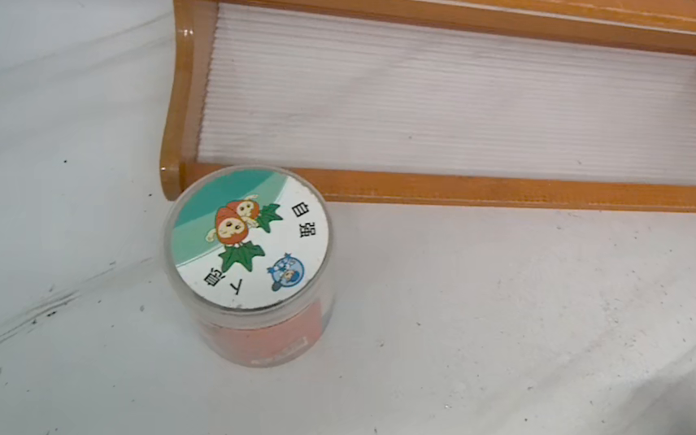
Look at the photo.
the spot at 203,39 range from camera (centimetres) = 41
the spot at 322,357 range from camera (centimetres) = 35
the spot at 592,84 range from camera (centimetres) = 46
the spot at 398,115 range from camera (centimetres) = 43
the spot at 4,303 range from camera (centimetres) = 36
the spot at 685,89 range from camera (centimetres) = 46
